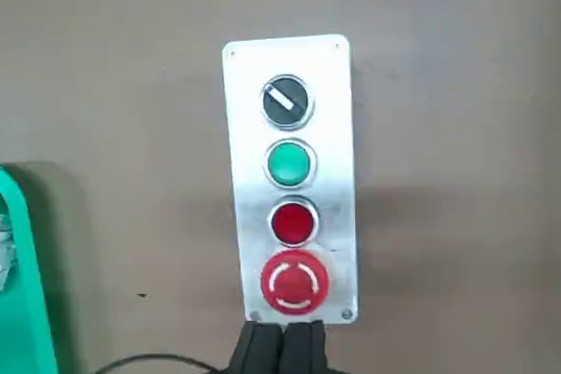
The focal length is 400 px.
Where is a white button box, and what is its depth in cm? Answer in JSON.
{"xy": [291, 173], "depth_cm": 21.8}
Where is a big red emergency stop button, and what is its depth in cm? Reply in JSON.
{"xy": [294, 283], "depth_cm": 22.0}
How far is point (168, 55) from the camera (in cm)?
28.4
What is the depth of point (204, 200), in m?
0.305
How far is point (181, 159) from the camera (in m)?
0.299
